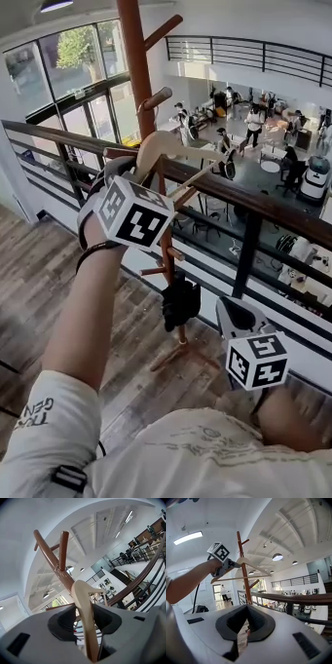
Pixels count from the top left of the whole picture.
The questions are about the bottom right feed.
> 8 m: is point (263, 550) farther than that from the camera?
no
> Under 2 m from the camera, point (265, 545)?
no
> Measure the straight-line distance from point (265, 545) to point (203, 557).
3.81 m
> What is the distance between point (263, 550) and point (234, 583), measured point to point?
3.46 m
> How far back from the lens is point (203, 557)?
2.03 m
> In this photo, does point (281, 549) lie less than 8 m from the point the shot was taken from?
yes
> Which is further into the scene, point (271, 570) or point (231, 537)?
point (271, 570)
